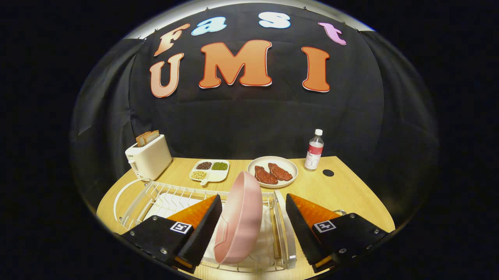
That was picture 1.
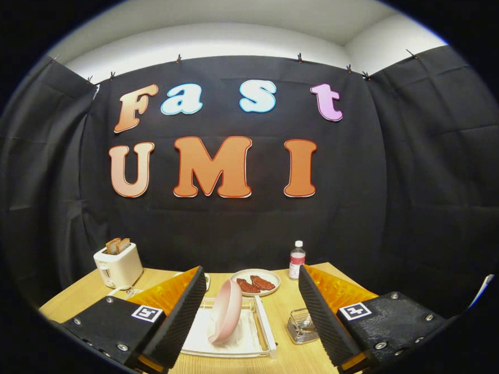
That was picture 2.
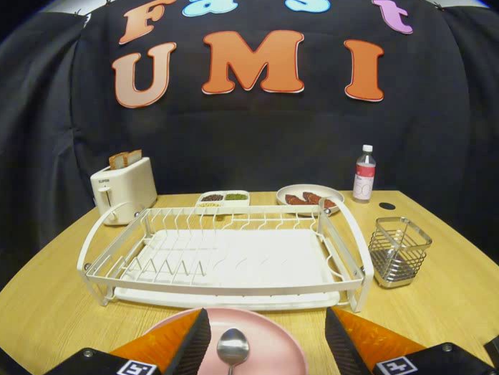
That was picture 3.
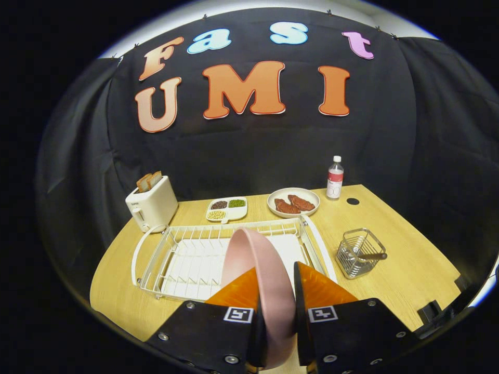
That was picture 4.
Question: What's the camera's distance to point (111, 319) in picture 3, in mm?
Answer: Roughly 244 mm.

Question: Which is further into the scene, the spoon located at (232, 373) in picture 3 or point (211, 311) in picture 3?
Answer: Point (211, 311) in picture 3.

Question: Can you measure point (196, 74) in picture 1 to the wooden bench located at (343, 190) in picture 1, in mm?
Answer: Roughly 848 mm.

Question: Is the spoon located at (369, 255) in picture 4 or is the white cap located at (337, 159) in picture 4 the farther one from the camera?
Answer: The white cap.

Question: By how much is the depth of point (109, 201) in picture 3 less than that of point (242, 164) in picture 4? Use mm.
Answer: 232 mm.

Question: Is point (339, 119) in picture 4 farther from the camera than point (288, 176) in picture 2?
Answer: No.

